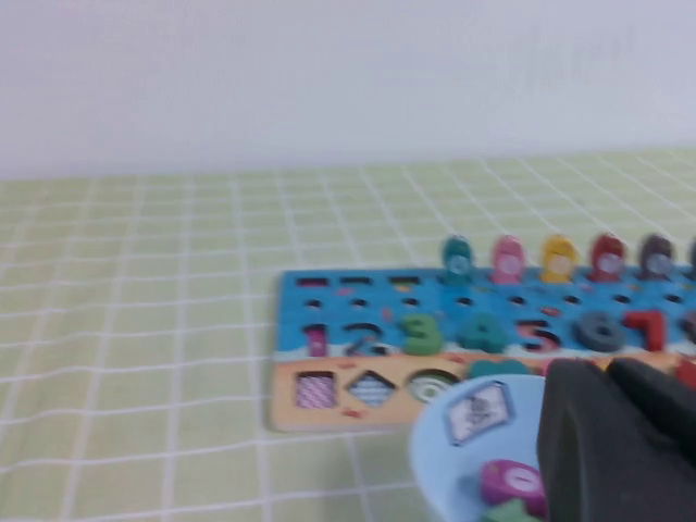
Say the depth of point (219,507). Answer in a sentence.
The range from the camera to point (219,507) is 30.6 cm.
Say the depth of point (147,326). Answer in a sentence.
The range from the camera to point (147,326) is 43.4 cm.
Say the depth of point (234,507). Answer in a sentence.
The range from the camera to point (234,507) is 30.6 cm.
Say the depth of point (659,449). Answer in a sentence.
The range from the camera to point (659,449) is 8.3 cm.
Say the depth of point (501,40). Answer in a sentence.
The range from the camera to point (501,40) is 67.5 cm.
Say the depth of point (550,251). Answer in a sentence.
The range from the camera to point (550,251) is 46.3 cm.
